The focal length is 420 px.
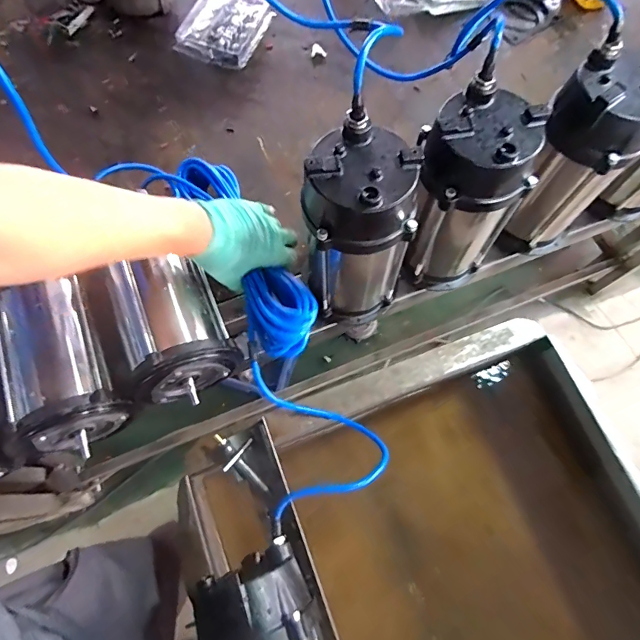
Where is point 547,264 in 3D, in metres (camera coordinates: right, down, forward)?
(0.787, -0.192, 1.460)

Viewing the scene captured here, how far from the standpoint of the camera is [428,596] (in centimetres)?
66.5

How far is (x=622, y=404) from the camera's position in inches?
54.61

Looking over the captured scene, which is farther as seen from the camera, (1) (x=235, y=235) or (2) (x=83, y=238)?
(1) (x=235, y=235)

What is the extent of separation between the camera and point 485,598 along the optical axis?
663 millimetres

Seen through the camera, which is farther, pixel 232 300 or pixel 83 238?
pixel 232 300

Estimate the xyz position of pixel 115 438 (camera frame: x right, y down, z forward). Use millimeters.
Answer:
(-551, 321, 1142)

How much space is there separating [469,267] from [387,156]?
27.0 centimetres

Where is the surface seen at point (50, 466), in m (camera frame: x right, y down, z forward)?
(-0.664, 0.363, 1.044)

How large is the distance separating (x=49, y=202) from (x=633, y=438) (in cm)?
165.1

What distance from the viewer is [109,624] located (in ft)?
1.583

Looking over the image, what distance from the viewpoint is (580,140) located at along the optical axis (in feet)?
1.578

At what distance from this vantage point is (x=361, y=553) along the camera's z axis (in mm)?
696

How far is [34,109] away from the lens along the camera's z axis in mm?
739

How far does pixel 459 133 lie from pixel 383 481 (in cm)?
56.9

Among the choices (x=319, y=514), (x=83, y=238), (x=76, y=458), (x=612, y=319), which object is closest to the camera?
(x=83, y=238)

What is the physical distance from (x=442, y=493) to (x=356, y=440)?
0.179m

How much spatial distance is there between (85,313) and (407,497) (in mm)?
581

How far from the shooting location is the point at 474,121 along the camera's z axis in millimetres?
435

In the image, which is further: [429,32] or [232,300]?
[429,32]

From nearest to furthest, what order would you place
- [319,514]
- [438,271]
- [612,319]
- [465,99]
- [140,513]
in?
[465,99], [438,271], [319,514], [140,513], [612,319]

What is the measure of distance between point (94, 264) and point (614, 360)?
1601 millimetres

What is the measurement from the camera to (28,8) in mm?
830
